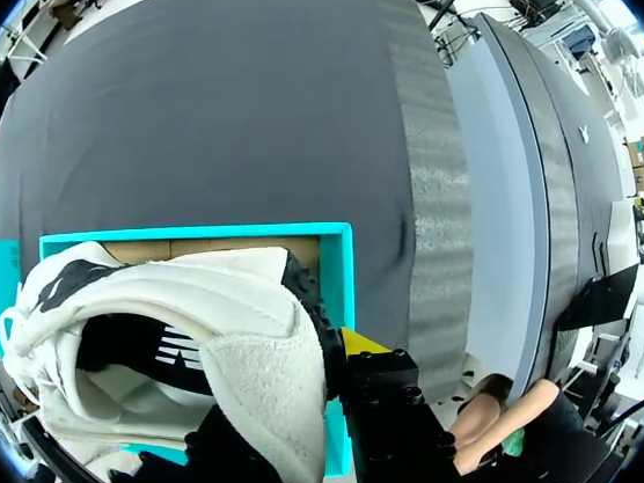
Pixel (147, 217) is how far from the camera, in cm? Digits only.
29.2
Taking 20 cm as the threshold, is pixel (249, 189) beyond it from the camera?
yes
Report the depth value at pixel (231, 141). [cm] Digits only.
30.7
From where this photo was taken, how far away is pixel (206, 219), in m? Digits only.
0.304
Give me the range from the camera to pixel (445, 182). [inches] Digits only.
13.7
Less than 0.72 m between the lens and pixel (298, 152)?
yes
